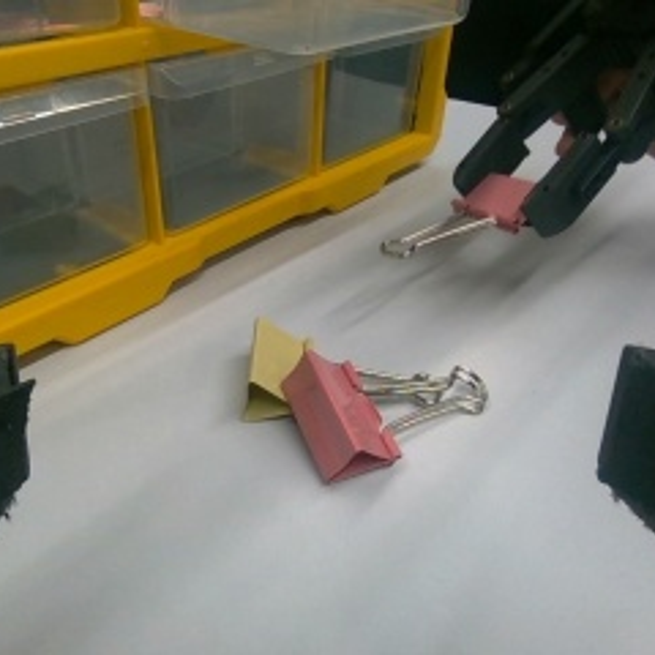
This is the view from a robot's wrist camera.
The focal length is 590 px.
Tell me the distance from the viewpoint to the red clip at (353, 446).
18.9 cm

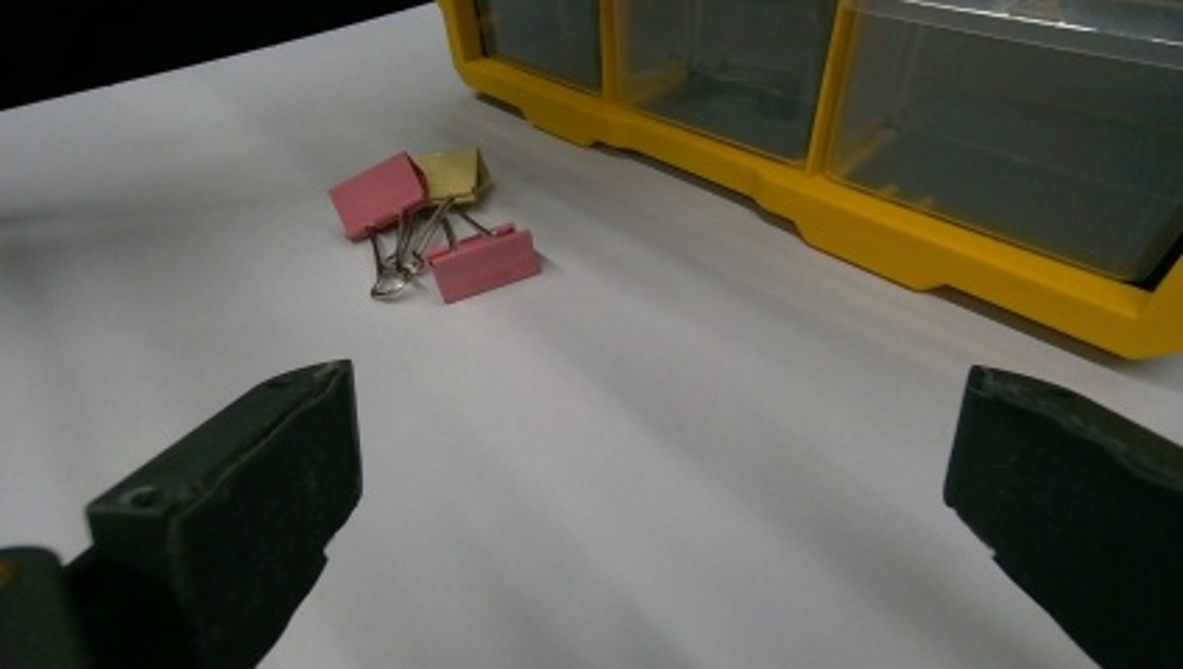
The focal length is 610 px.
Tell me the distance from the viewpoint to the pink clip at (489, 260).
24.7 cm

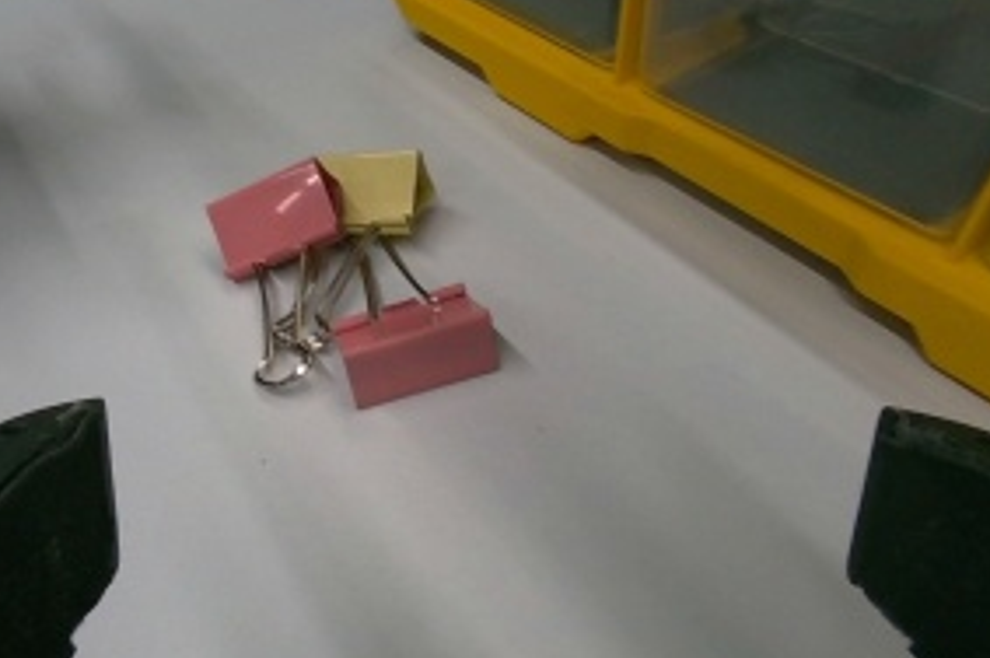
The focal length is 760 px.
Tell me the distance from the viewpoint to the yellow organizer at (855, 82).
19.6 cm

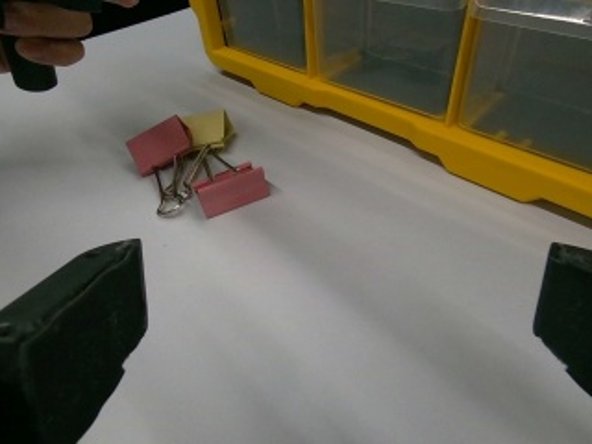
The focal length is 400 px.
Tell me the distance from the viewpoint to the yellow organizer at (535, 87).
20.6 cm

